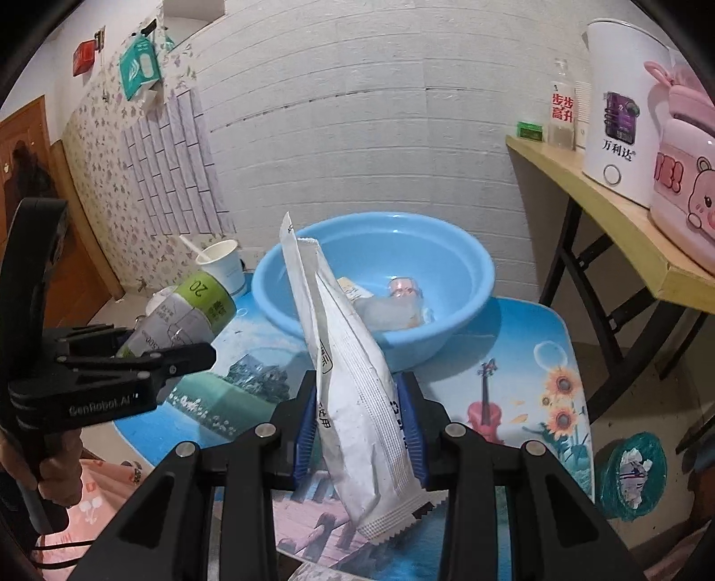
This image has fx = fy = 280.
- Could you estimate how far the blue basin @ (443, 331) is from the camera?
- 192 mm
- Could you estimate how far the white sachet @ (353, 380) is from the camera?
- 111 mm
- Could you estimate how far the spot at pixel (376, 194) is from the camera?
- 701 mm
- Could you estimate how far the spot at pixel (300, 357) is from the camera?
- 309 mm
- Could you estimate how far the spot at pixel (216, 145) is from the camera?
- 699 mm
